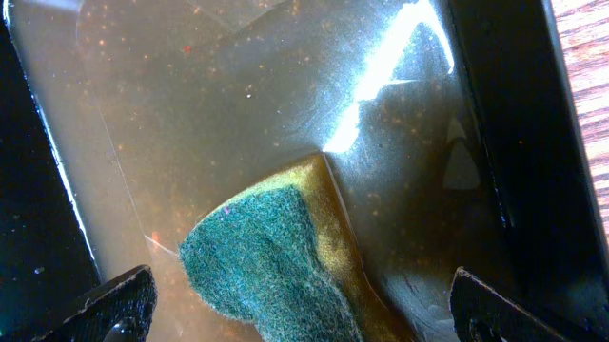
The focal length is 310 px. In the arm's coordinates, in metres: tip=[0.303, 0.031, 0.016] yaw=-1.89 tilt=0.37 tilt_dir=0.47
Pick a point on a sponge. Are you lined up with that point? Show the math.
Sponge: at (271, 261)
Spot straight below the gripper: (308, 270)
Gap right in the picture ≈ -0.013 m
Gap up in the picture ≈ 0.001 m
Picture right, in the arm's axes = (cos(yaw), sin(yaw)) = (cos(-1.89), sin(-1.89)) = (-0.314, -0.949)
Picture up, in the arm's axes = (-sin(yaw), cos(yaw)) = (0.949, -0.314)
Move = gap right × picture right + gap up × picture up = -0.013 × (-0.314, -0.949) + 0.001 × (0.949, -0.314) = (0.005, 0.012) m
New position = tip + move = (0.303, 0.031) + (0.005, 0.012) = (0.308, 0.043) m
Distance to move = √(0.005² + 0.012²) = 0.013 m
Lined up (within 0.02 m)? 0.013 < 0.02, so yes
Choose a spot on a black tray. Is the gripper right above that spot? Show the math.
Black tray: at (514, 114)
Spot straight below the gripper: (308, 270)
Gap right in the picture ≈ 0.052 m
Gap up in the picture ≈ 0.051 m
Picture right, in the arm's axes = (cos(yaw), sin(yaw)) = (cos(-1.89), sin(-1.89)) = (-0.314, -0.949)
Picture up, in the arm's axes = (-sin(yaw), cos(yaw)) = (0.949, -0.314)
Move = gap right × picture right + gap up × picture up = 0.052 × (-0.314, -0.949) + 0.051 × (0.949, -0.314) = (0.032, -0.065) m
New position = tip + move = (0.303, 0.031) + (0.032, -0.065) = (0.335, -0.034) m
Distance to move = √(0.032² + (-0.065)²) = 0.072 m
Lined up (within 0.02 m)? 0.072 ≥ 0.02, so no
